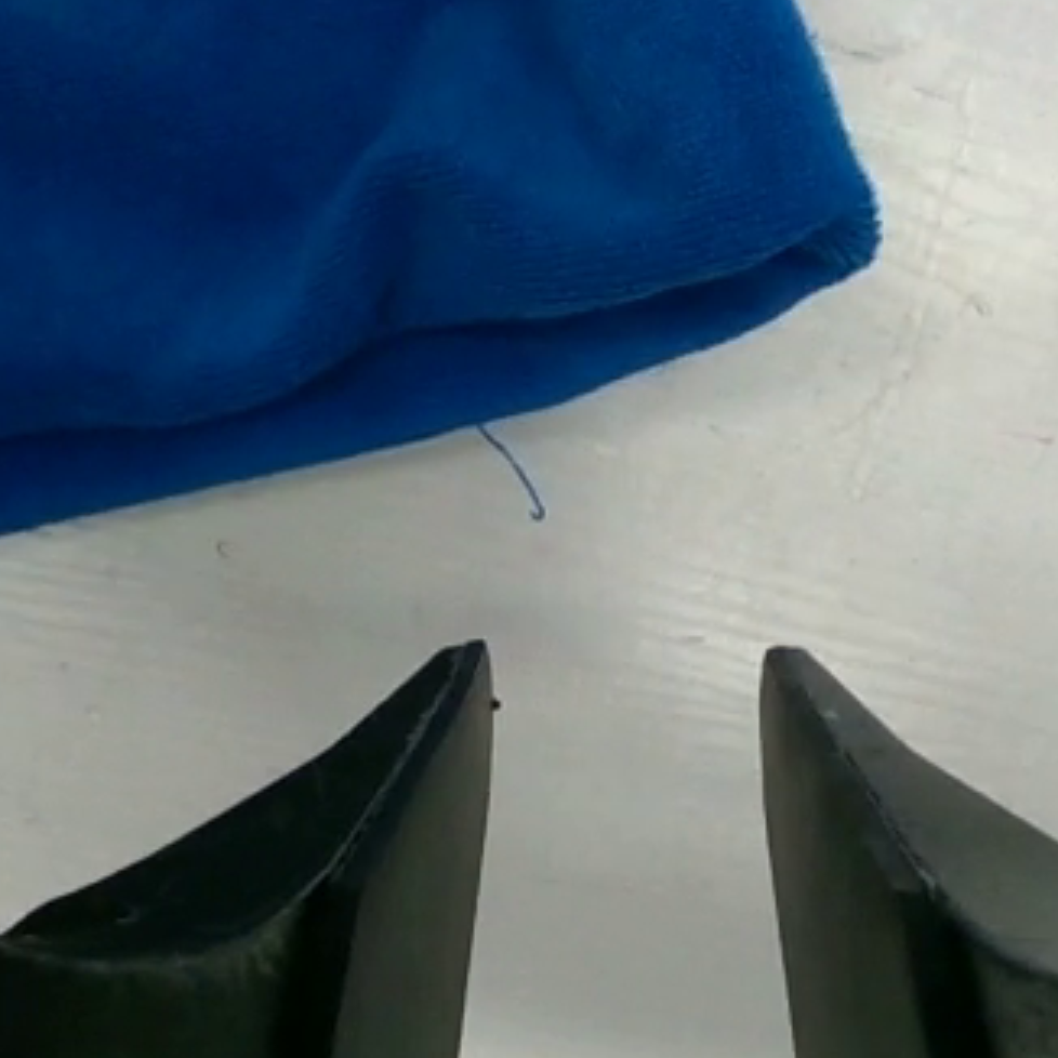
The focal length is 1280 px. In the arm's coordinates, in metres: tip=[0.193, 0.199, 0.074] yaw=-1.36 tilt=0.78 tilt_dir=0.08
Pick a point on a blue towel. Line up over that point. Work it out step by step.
Blue towel: at (95, 118)
Spot straight below the gripper: (576, 587)
Error right in the image ≈ -0.070 m
Error up in the image ≈ 0.071 m
Image right, in the arm's axes = (cos(yaw), sin(yaw)) = (cos(-1.36), sin(-1.36)) = (0.209, -0.978)
Image up, in the arm's axes = (-sin(yaw), cos(yaw)) = (0.978, 0.209)
Move = error right · image right + error up · image up = -0.070 · (0.209, -0.978) + 0.071 · (0.978, 0.209) = (0.055, 0.083) m
New position = tip + move = (0.193, 0.199) + (0.055, 0.083) = (0.248, 0.282) m
Length of the move = √(0.055² + 0.083²) = 0.100 m
Lined up before moving (within 0.02 m)? 0.100 ≥ 0.02, so no
